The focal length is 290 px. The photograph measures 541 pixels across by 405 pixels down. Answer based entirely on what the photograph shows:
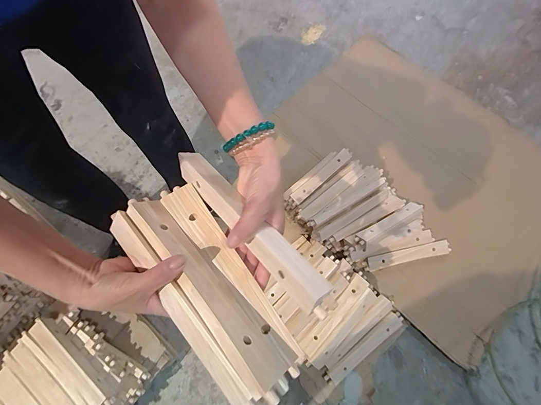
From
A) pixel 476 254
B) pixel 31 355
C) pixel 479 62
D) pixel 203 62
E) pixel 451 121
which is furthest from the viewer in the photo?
pixel 479 62

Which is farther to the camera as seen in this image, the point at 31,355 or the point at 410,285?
the point at 410,285

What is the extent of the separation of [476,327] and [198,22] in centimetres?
98.6

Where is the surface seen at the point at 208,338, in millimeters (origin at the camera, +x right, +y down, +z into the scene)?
(-62, 137, 292)

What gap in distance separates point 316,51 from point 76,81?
0.962 m

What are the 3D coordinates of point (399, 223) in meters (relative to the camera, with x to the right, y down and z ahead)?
(0.380, 0.063, 0.858)

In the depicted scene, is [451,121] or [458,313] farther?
[451,121]

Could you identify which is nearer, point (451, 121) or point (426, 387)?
point (426, 387)

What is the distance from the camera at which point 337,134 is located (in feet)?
3.488

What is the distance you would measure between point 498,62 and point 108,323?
5.351 ft

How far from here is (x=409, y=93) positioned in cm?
107.5

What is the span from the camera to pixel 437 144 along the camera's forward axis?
1.026 metres

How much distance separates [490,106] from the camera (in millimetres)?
1087

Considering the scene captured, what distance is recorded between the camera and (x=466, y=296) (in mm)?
846

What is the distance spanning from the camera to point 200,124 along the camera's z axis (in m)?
1.117

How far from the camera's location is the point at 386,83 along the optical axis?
110.2 centimetres

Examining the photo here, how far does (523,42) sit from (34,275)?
5.568 feet

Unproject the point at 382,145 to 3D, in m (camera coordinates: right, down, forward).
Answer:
(0.397, -0.202, 1.028)

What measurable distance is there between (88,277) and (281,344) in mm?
218

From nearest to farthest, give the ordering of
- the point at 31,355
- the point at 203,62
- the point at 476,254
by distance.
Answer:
1. the point at 203,62
2. the point at 31,355
3. the point at 476,254

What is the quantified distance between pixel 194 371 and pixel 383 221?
68.7 centimetres

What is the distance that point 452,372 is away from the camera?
2.569 feet

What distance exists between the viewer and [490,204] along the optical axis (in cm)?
94.2
